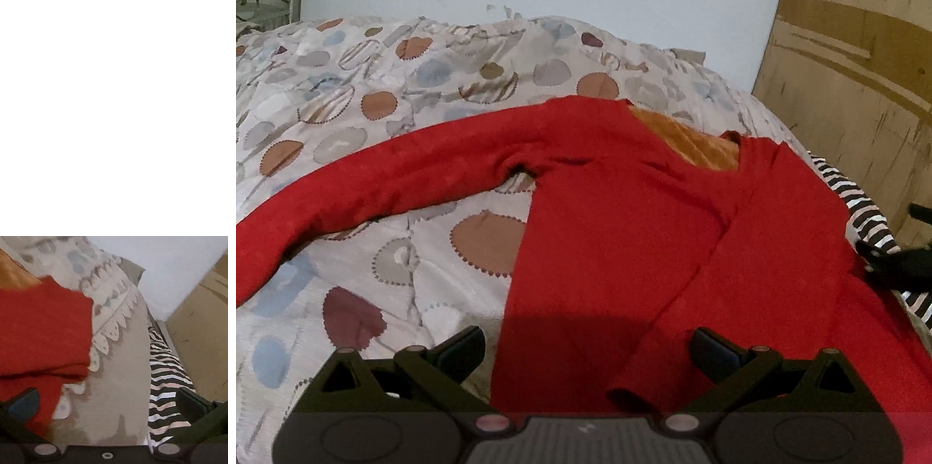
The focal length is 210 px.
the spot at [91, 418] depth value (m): 0.22
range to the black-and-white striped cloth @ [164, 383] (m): 0.47
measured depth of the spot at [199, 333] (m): 0.99
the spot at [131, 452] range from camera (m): 0.06
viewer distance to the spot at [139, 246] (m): 1.19
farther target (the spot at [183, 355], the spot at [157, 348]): spot at [183, 355]
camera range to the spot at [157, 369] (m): 0.52
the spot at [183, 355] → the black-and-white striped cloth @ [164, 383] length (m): 0.59
